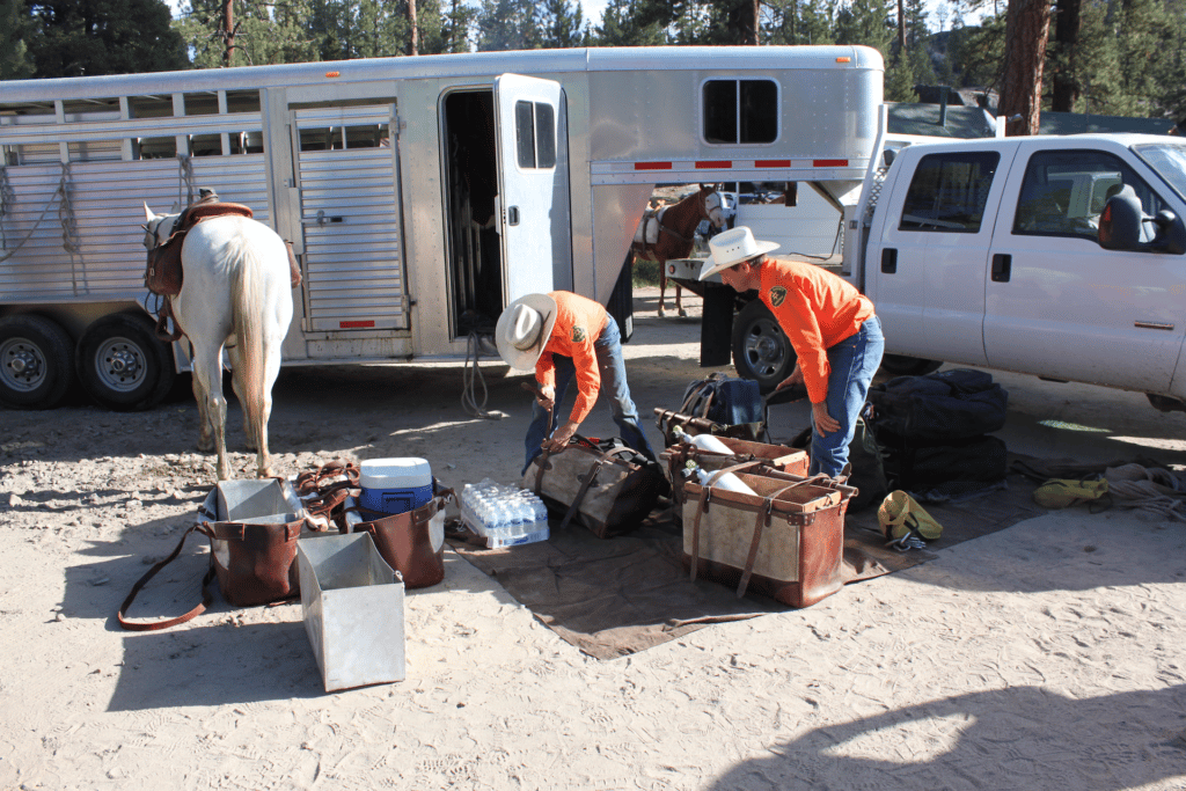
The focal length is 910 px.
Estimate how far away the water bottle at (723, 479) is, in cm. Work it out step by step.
Edges: (682, 471), (755, 493)
True size ≈ 38.0 cm
Size in the image = √((755 - 682)² + (493 - 471)²) = 76 px
Depth = focal length × true size / size in the image = 910 × 38.0 / 76 = 455.0 cm
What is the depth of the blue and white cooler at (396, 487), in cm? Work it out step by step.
Edges: (361, 487), (432, 487)
True size ≈ 37.4 cm
Size in the image = 432 - 361 = 71 px
Depth = focal length × true size / size in the image = 910 × 37.4 / 71 = 479.4 cm
